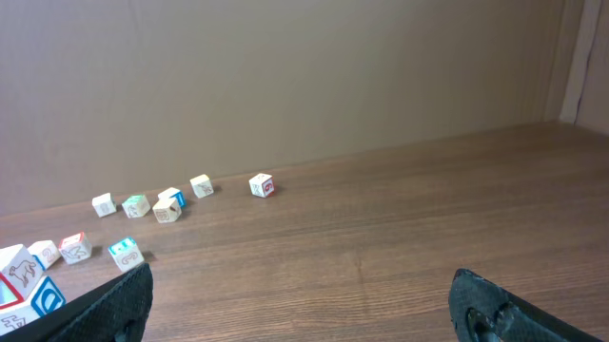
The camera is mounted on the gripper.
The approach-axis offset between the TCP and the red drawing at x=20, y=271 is 0.093 meters.
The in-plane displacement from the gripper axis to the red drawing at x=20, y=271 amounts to 0.198 meters left and 0.083 meters down.
